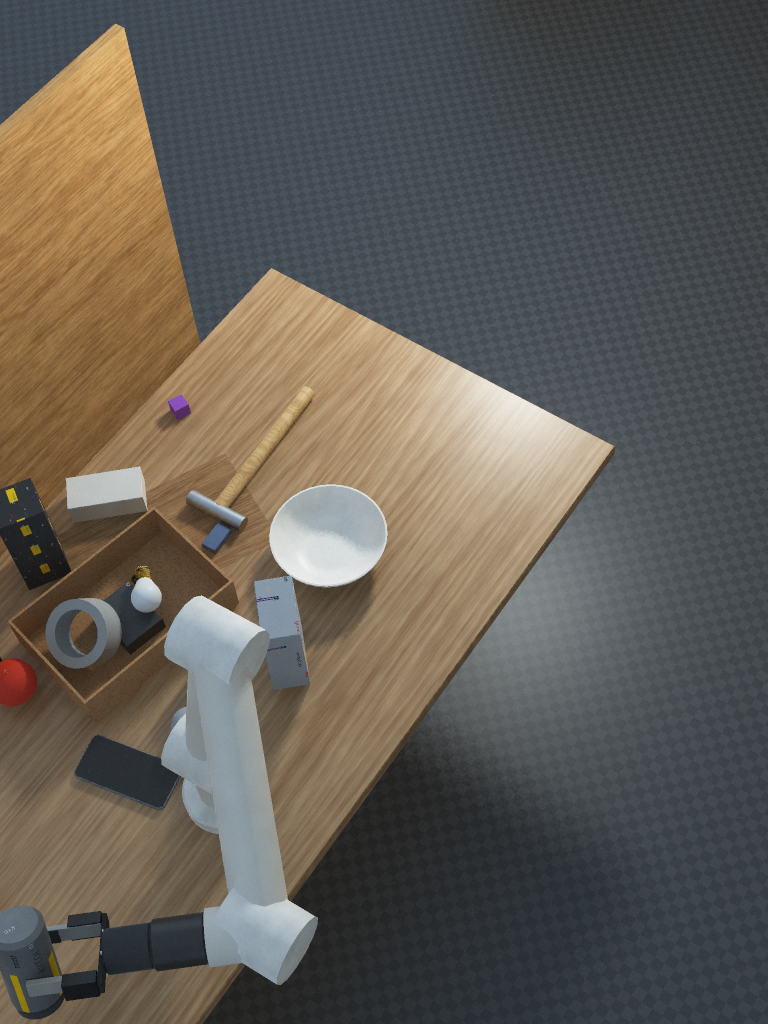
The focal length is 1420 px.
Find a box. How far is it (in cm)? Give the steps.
Position in the image: (106, 494)
Endpoints: (67, 501), (144, 488)
Apparent span = sqrt((144 - 67)^2 + (501 - 488)^2) = 78 px
True span: about 13.1 cm
Distance from the camera = focal length * true span / apparent span = 1420 * 13.1 / 78 = 238.5 cm
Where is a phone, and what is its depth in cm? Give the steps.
Position in the image: (127, 772)
Endpoints: (83, 754), (173, 789)
Apparent span = sqrt((173 - 83)^2 + (789 - 754)^2) = 97 px
True span: about 15.5 cm
Distance from the camera = focal length * true span / apparent span = 1420 * 15.5 / 97 = 226.9 cm
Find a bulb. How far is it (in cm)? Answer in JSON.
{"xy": [145, 591], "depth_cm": 225.3}
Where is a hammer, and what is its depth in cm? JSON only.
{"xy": [249, 468], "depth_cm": 243.8}
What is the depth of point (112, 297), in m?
2.783
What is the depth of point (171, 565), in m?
2.368
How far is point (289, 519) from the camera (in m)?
2.375
